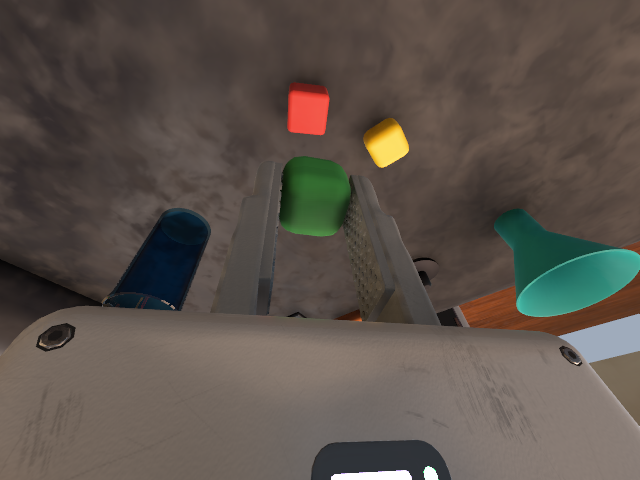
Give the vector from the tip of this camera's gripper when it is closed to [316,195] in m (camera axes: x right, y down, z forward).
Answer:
(0.003, 0.016, -0.031)

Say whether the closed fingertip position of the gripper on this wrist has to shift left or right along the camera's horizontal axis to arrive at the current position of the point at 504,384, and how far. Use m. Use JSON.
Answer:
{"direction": "right", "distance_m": 0.038}

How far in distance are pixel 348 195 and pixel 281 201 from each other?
30mm

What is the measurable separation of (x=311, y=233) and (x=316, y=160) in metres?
0.034

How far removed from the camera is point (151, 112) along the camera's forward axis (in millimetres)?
244

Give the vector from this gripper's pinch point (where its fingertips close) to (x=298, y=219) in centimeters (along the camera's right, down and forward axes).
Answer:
(-0.5, 2.6, -2.4)

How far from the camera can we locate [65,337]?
0.125ft

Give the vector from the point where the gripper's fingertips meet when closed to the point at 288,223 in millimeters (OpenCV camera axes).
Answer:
(-10, 27, -22)

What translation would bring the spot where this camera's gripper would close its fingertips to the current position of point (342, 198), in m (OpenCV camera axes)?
(0.014, 0.017, -0.028)

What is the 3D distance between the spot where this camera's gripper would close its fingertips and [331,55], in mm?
147

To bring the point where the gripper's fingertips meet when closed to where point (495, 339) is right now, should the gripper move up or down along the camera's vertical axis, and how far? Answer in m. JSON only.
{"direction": "down", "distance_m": 0.056}

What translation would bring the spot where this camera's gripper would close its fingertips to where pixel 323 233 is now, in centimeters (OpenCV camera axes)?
(0.6, 3.2, -1.7)

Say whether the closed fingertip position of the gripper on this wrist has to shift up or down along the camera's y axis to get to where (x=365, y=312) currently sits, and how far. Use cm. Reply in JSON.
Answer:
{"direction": "down", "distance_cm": 6.0}

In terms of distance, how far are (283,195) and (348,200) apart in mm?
29

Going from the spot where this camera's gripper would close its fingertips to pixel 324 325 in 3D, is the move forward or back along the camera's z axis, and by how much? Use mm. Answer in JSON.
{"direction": "back", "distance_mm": 92}

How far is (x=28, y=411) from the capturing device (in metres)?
0.032

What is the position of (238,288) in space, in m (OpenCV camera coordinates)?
(-0.020, 0.012, 0.065)

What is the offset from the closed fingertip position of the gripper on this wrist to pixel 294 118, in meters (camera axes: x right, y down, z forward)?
(-0.018, -0.069, 0.081)

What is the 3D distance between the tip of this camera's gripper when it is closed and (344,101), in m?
0.146

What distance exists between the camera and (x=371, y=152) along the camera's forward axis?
0.835 feet
